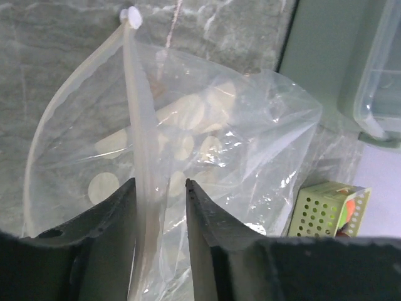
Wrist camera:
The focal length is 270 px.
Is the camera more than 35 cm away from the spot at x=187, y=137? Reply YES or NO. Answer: NO
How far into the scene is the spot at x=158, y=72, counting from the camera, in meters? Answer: Depth: 0.23 m.
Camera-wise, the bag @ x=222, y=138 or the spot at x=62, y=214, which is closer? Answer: It looks like the spot at x=62, y=214 is nearer.
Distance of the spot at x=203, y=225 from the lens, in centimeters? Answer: The depth is 8 cm.
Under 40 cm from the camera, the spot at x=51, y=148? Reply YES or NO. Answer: YES
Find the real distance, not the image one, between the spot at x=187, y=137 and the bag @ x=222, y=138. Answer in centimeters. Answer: Around 5 cm.
